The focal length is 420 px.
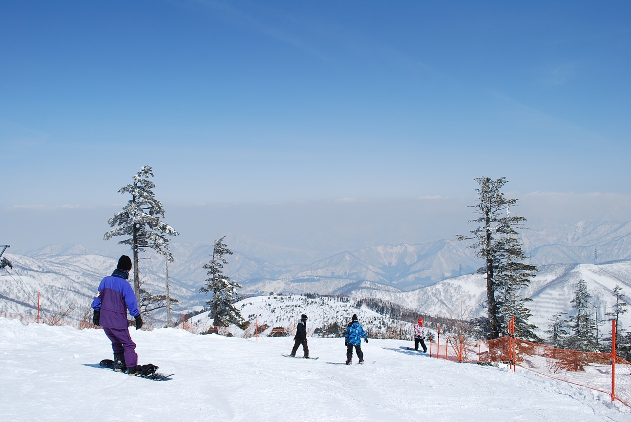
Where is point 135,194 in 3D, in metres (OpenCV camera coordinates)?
(-11.50, -1.03, 26.83)

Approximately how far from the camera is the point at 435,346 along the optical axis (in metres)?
22.0

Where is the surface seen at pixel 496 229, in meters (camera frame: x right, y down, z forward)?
(11.44, 1.14, 26.55)

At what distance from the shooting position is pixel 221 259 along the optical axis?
128 ft

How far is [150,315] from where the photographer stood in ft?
111

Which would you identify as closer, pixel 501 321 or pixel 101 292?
pixel 101 292

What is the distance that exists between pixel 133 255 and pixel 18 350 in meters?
18.4

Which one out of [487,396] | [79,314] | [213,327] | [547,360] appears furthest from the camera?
[213,327]

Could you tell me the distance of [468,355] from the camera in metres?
20.5

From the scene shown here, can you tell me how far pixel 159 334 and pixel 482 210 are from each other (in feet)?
68.1

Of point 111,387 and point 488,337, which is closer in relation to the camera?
point 111,387

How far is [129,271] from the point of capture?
309 inches

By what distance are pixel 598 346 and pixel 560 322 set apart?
24.2ft

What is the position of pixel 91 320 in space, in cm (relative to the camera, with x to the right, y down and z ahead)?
(-1087, 532, 2041)

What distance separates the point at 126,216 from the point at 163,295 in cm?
1068

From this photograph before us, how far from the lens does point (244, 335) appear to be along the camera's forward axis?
29.6 meters

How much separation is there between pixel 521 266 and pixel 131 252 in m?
27.0

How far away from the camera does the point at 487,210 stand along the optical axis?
27.4 meters

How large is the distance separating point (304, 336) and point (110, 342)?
6.50 meters

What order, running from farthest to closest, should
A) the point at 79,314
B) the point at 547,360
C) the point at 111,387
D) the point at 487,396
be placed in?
the point at 79,314 > the point at 547,360 > the point at 487,396 > the point at 111,387

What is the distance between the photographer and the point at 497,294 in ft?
95.8

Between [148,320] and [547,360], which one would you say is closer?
[547,360]

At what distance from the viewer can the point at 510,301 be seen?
1117 inches
